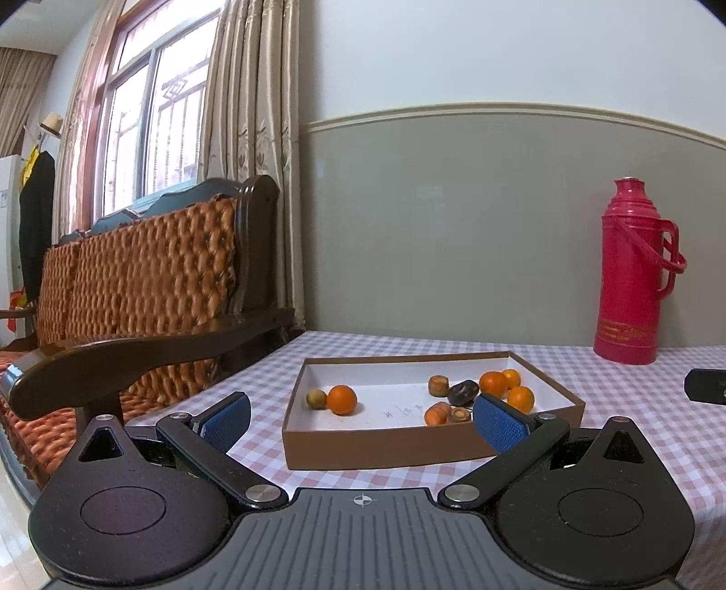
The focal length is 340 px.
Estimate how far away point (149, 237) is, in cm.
82.2
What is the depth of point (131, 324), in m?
0.806
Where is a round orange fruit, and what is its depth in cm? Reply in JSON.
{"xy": [520, 398], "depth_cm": 36.9}
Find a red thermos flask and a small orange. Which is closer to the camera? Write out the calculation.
Red thermos flask: pixel (634, 242), depth ≈ 46.6 cm
Small orange: pixel (341, 398), depth ≈ 40.0 cm
Comparison: 40.0 < 46.6
Closer to the camera: small orange
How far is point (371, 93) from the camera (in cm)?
74.0
